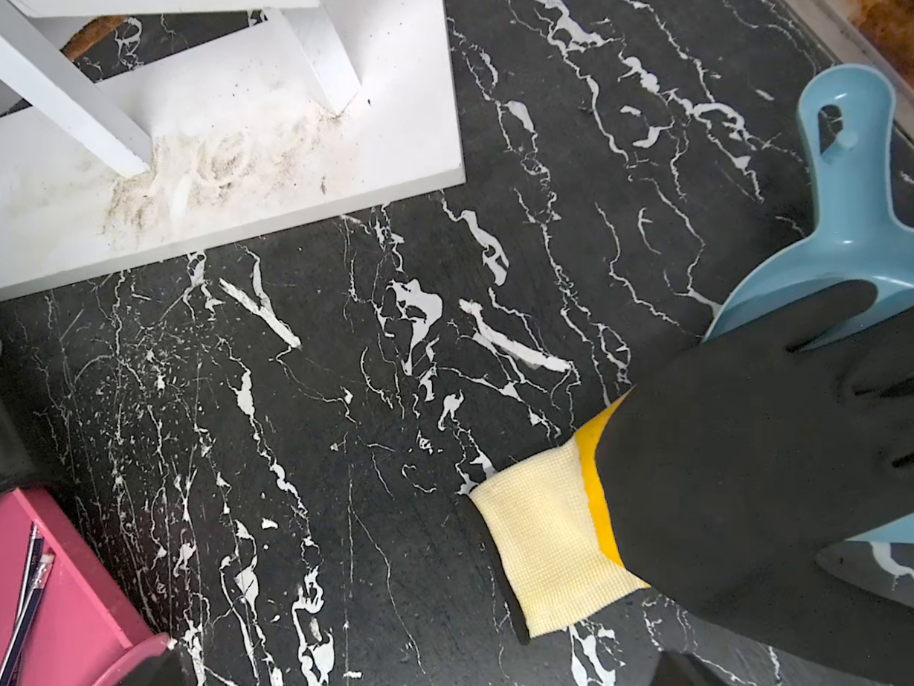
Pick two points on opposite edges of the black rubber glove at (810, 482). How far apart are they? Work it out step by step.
Real span ≈ 15.9 cm
Edge pixels: (761, 641), (872, 285)
Span in the image = √((872 − 761)² + (641 − 285)²) = 373 px
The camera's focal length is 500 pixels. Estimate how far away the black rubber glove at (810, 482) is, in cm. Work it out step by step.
Distance from the camera = focal length × real span ÷ span in the image = 500 × 15.9 ÷ 373 = 21.3 cm
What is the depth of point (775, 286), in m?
0.243
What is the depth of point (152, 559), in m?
0.323
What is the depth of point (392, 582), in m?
0.281
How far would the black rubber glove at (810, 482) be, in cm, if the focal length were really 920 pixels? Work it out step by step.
Distance from the camera = focal length × real span ÷ span in the image = 920 × 15.9 ÷ 373 = 39.2 cm
